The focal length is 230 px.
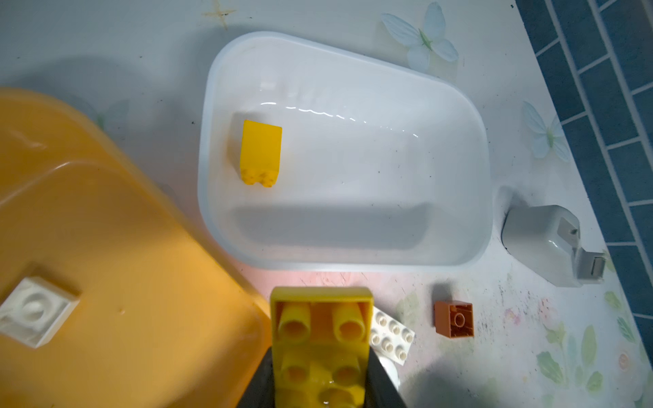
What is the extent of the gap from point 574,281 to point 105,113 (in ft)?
1.756

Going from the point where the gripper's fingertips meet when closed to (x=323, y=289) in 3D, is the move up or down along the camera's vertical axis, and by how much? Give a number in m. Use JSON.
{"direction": "up", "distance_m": 0.030}

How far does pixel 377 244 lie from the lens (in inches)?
9.69

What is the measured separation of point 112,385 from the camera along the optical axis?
168 millimetres

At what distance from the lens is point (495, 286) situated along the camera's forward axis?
292 mm

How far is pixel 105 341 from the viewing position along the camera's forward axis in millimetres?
171

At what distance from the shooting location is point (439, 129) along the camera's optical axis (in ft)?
0.829

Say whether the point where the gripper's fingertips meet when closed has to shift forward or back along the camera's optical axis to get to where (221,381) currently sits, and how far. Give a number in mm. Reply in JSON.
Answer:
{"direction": "forward", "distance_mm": 96}

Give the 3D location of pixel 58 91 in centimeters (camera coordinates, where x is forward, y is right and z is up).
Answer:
(18.4, -20.9, 9.8)

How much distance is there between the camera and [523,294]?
30.4cm

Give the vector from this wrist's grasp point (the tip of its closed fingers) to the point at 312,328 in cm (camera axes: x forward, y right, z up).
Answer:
(-2.3, -0.1, 2.0)

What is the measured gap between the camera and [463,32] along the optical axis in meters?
0.331

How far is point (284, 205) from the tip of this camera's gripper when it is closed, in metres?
0.145

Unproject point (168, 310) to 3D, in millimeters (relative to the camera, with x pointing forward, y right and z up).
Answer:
(185, -121, -68)

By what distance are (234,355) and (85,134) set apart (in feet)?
0.584

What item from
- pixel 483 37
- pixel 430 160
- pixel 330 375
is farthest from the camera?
pixel 483 37

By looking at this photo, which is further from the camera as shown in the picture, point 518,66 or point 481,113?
point 518,66

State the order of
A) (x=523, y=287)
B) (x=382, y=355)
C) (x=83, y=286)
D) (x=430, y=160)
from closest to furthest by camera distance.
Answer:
(x=83, y=286)
(x=382, y=355)
(x=430, y=160)
(x=523, y=287)

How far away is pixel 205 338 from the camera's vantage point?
190 millimetres

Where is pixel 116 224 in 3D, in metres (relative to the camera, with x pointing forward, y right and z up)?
(0.181, -0.160, -0.003)

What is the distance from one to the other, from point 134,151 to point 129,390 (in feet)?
0.576

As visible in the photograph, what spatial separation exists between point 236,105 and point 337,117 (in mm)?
102

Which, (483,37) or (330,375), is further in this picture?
(483,37)

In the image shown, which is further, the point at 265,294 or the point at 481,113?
the point at 481,113

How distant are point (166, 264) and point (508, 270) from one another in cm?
39.3

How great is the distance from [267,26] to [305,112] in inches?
3.86

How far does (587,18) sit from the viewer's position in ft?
1.117
